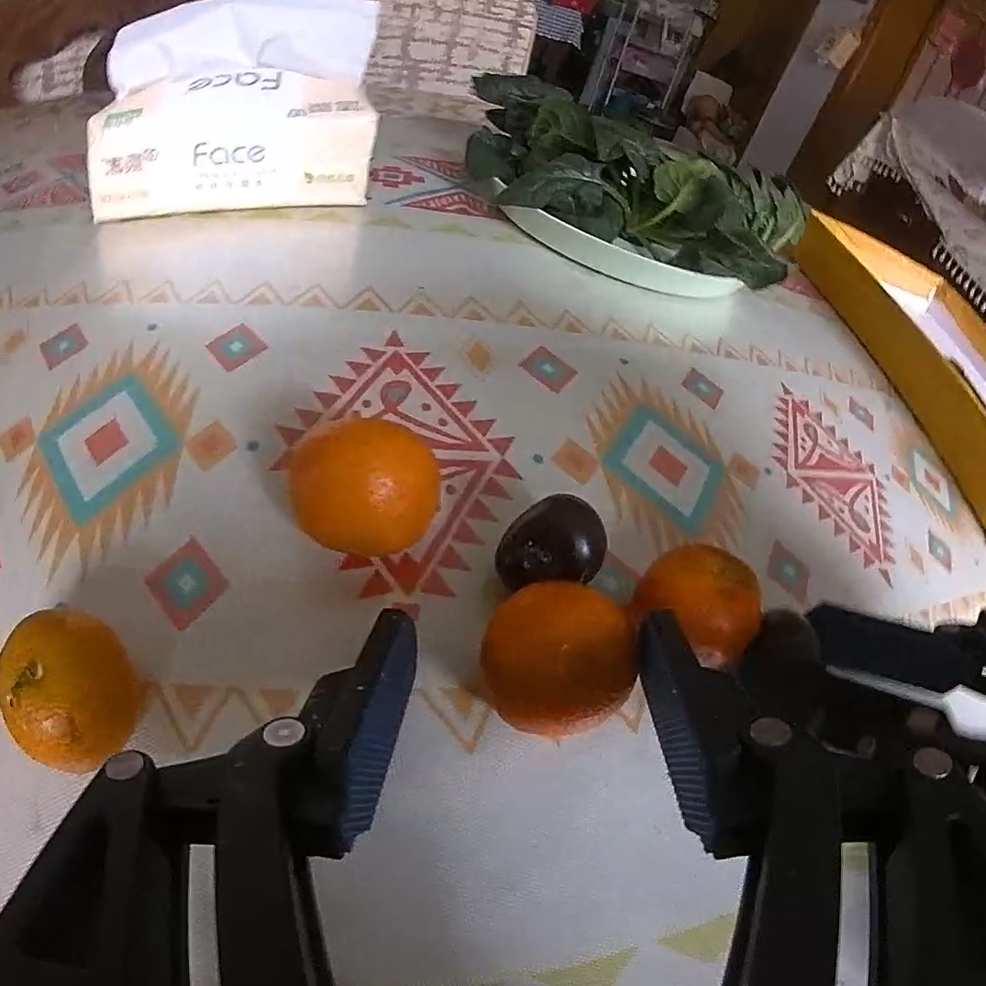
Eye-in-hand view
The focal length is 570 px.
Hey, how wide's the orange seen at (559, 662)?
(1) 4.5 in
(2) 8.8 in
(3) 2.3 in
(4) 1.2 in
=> 4
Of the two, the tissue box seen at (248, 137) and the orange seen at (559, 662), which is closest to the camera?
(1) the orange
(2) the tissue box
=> 1
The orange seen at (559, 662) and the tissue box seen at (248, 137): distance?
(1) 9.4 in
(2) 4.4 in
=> 1
